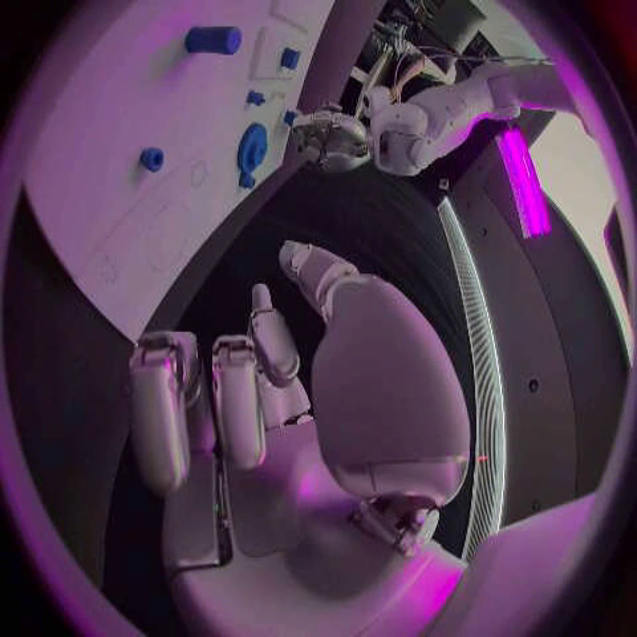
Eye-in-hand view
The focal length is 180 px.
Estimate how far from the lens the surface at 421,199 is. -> 2.10 m
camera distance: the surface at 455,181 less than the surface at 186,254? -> Nope
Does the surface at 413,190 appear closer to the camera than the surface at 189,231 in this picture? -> Nope
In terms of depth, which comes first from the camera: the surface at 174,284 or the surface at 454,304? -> The surface at 174,284
